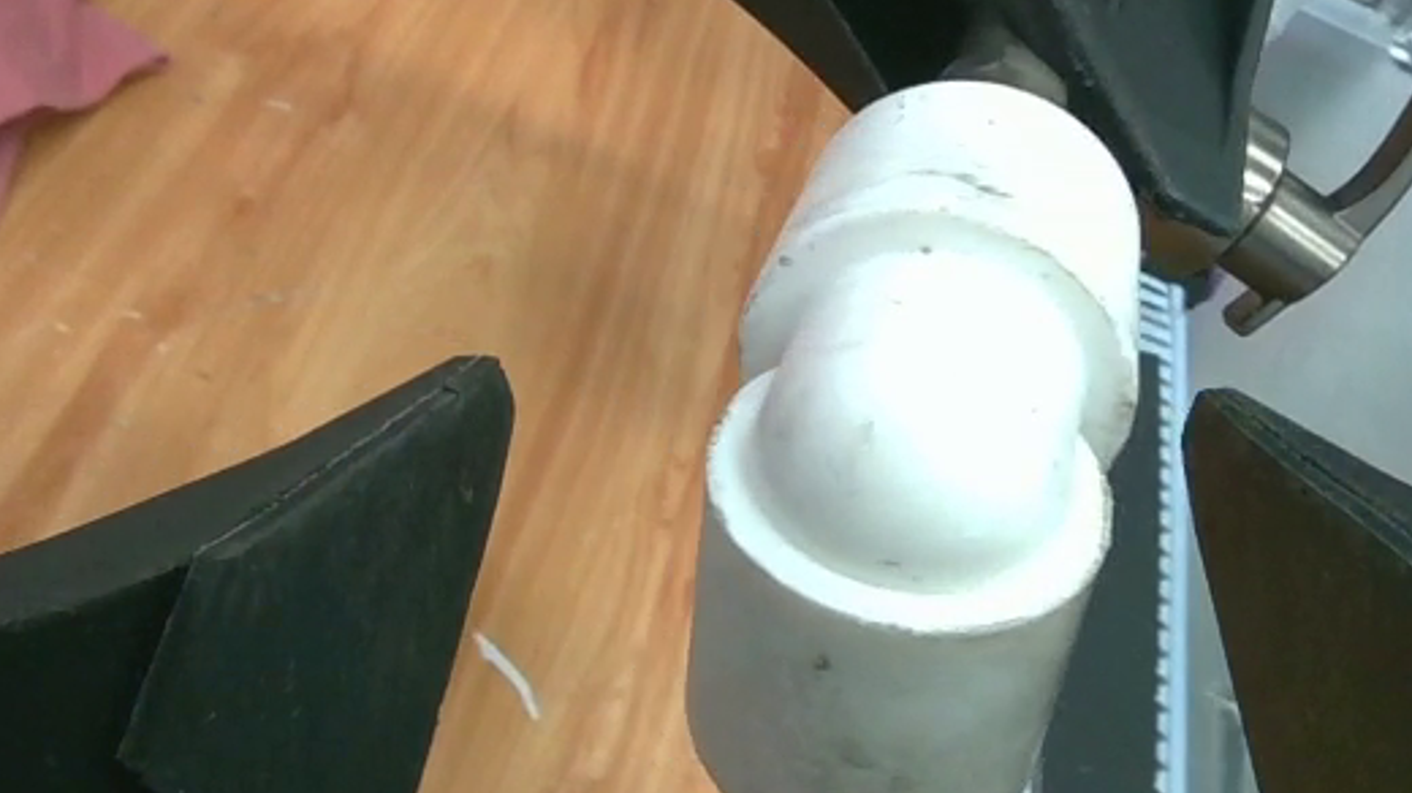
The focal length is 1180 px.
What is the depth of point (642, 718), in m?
0.384
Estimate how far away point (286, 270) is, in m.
0.426
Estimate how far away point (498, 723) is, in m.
0.368
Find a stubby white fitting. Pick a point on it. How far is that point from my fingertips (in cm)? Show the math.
Where the fingertips would meet: at (841, 394), depth ≈ 14.9 cm
Stubby white fitting: at (924, 427), depth ≈ 8.4 cm
Forward = object depth - fingertip depth = 8.4 - 14.9 = -6.5 cm
Right of the fingertips ≈ 0.6 cm
Down from the fingertips ≈ -0.6 cm
Total distance = √(forward² + right² + down²) = √((-6.5)² + 0.6² + (-0.6)²) = 6.6 cm
